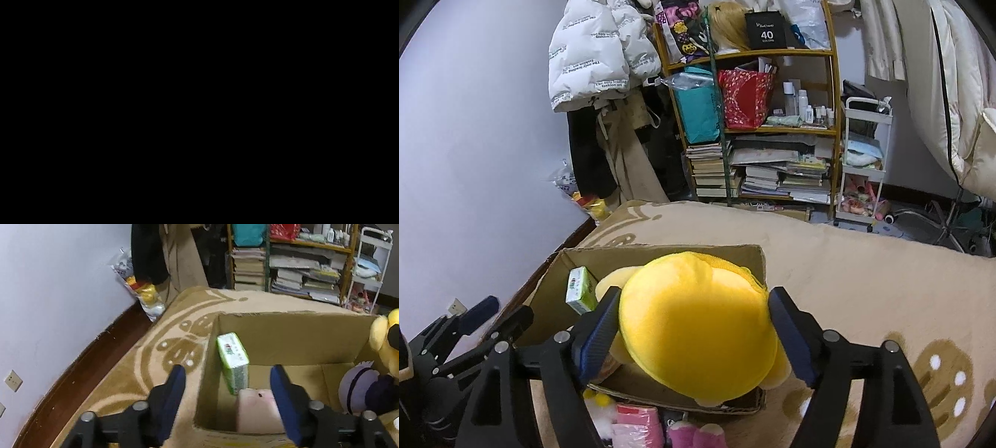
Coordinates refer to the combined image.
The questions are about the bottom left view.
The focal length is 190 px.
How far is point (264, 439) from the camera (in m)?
0.13
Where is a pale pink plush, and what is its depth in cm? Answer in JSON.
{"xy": [255, 411], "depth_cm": 16.7}
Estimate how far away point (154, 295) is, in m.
1.02
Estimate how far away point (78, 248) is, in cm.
67.5
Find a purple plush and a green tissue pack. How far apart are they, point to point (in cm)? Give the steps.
Purple plush: at (369, 390), depth ≈ 17.3 cm
Green tissue pack: at (233, 357), depth ≈ 21.5 cm
Difference in the image plane ≈ 17.3 cm
Depth difference = 21.5 − 17.3 = 4.2 cm
Distance = √(difference in the image plane² + depth difference²) = √(17.3² + 4.2²) = 17.8 cm
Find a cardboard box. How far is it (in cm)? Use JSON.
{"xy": [292, 331], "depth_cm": 24.0}
